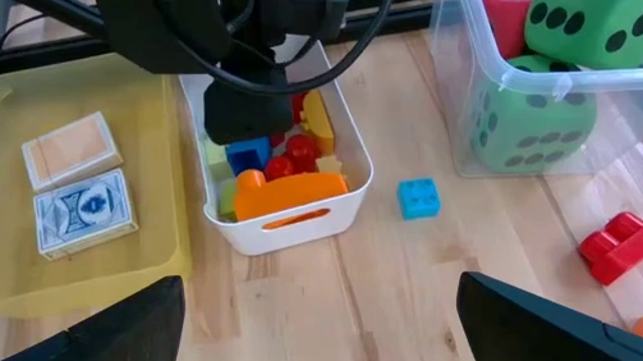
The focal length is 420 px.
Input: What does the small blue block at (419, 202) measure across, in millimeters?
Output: Looks like 34 millimeters.
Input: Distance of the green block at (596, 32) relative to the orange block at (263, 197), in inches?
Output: roughly 11.2 inches
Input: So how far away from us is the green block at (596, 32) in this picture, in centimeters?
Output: About 31.3 centimeters.
